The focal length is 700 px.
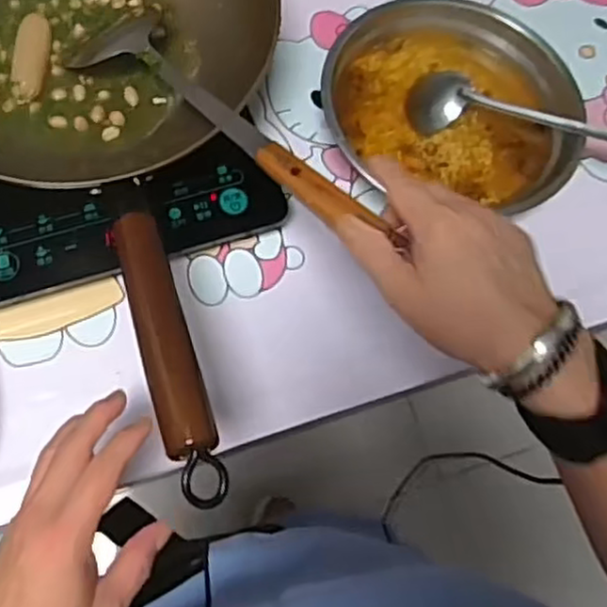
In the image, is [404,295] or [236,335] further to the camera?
[236,335]

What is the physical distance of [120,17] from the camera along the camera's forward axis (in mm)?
569

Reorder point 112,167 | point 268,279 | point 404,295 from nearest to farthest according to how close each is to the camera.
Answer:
point 404,295 < point 112,167 < point 268,279

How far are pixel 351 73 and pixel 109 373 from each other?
0.34 m

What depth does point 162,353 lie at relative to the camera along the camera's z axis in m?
0.42

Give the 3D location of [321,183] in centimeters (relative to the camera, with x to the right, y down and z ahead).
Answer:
(1.0, -7.8, 45.0)

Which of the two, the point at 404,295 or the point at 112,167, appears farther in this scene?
the point at 112,167

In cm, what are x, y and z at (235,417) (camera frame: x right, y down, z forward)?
(-5.6, 8.4, 56.5)

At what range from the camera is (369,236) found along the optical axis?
0.39 metres

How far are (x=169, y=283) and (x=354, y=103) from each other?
0.28 m

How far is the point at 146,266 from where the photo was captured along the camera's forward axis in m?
0.44

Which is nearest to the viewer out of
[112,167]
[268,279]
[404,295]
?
[404,295]

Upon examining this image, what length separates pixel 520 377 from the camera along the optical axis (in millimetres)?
375

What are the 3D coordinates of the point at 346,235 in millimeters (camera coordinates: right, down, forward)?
(22, -40, 400)

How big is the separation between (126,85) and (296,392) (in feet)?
0.95

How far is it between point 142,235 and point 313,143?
24.6cm

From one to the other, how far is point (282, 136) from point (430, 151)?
127mm

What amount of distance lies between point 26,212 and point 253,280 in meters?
0.20

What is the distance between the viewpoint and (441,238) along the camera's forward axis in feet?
1.22

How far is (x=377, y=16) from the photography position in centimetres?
62.7

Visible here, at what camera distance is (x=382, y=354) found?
23.07 inches

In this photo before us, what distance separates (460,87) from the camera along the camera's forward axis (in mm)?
606
